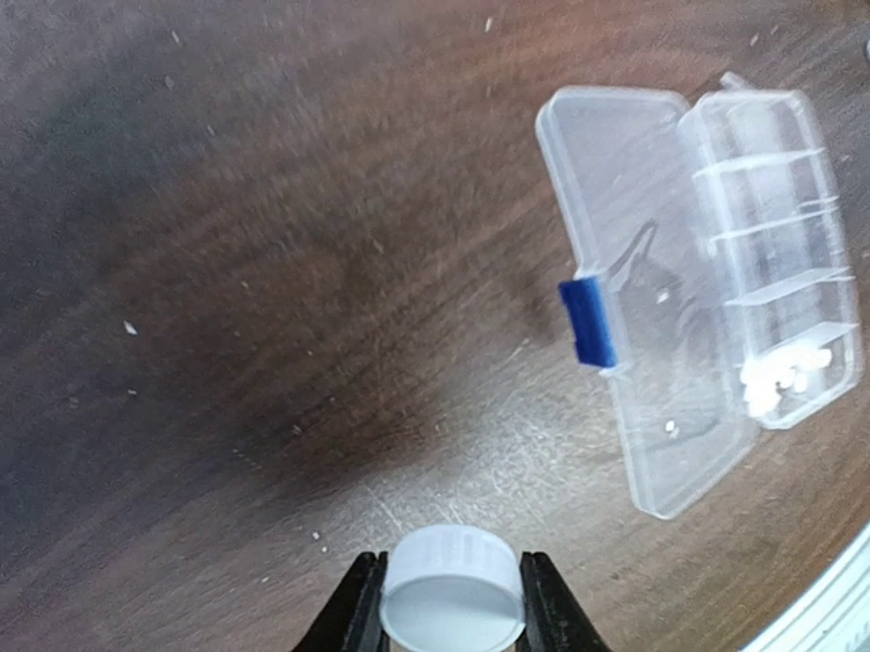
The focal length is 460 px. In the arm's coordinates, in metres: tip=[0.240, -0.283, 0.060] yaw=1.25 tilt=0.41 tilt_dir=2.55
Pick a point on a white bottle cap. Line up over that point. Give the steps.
White bottle cap: at (451, 598)
Going straight down, the gripper lands at: (452, 576)
Offset right in the image ~ -0.002 m
Offset up in the image ~ 0.007 m, after correcting for the viewing angle (in raw pixels, the point is below the landing spot)
Image right, in the arm's axes = (cos(yaw), sin(yaw)) = (cos(1.25), sin(1.25)) = (0.315, 0.949)
Image up, in the arm's axes = (-sin(yaw), cos(yaw)) = (-0.949, 0.315)
Move = offset right * image right + offset up * image up = -0.002 * (0.315, 0.949) + 0.007 * (-0.949, 0.315) = (-0.007, 0.000) m
New position = tip + move = (0.240, -0.283) + (-0.007, 0.000) = (0.233, -0.283) m
Length of the move = sqrt((-0.007)**2 + 0.000**2) = 0.007 m
Lined up to begin with (within 0.02 m)? 0.007 < 0.02, so yes
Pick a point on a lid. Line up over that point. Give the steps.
Lid: at (620, 162)
Going straight down, the gripper lands at: (452, 576)
Offset right in the image ~ 0.063 m
Offset up in the image ~ 0.113 m
Image right, in the arm's axes = (cos(yaw), sin(yaw)) = (cos(1.25), sin(1.25)) = (0.315, 0.949)
Image up, in the arm's axes = (-sin(yaw), cos(yaw)) = (-0.949, 0.315)
Move = offset right * image right + offset up * image up = 0.063 * (0.315, 0.949) + 0.113 * (-0.949, 0.315) = (-0.087, 0.095) m
New position = tip + move = (0.240, -0.283) + (-0.087, 0.095) = (0.153, -0.188) m
Length of the move = sqrt((-0.087)**2 + 0.095**2) = 0.129 m
Lined up to begin with (within 0.02 m)? 0.129 >= 0.02, so no
